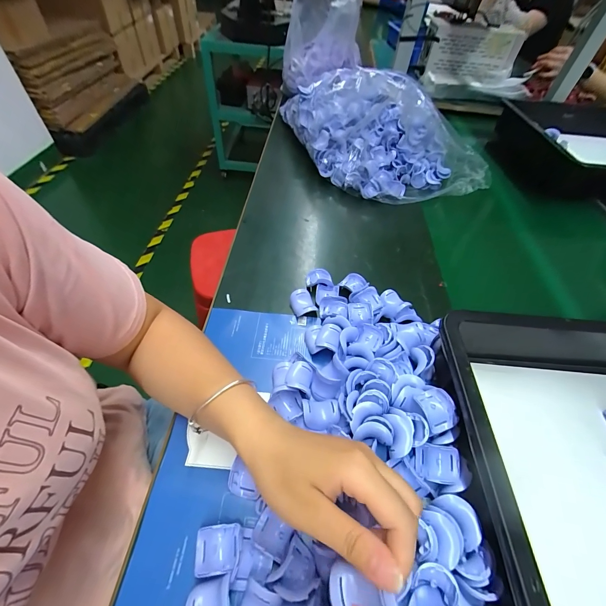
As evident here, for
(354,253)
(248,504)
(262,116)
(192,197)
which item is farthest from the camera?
(192,197)

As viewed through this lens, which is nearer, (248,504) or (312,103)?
(248,504)

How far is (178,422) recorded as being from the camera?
30.2cm

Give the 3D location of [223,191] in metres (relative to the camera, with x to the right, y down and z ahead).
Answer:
(-0.498, -0.697, 1.852)

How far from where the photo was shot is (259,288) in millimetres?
427

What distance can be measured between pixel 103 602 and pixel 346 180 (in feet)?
2.138

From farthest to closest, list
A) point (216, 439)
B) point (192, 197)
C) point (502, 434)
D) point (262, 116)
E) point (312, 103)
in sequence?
point (192, 197), point (262, 116), point (312, 103), point (502, 434), point (216, 439)

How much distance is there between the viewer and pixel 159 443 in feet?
1.291

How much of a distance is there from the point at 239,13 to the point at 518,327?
72.58 inches

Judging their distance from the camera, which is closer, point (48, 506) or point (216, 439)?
point (48, 506)

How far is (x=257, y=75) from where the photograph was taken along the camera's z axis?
1.587m

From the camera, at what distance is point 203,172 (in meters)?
1.967

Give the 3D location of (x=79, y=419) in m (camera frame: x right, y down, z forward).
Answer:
(-0.157, 0.082, 0.210)

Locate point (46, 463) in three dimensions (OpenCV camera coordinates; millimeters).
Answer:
(-160, 100, 185)

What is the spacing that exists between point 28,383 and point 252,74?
1.907m

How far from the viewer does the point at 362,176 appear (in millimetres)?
556

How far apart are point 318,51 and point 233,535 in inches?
38.72

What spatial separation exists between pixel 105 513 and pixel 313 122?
695mm

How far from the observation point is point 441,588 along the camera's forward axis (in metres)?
0.224

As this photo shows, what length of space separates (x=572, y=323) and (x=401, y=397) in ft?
0.661

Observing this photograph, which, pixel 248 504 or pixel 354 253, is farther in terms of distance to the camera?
pixel 354 253

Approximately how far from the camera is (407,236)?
50.8cm

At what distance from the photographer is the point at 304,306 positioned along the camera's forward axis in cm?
39.1
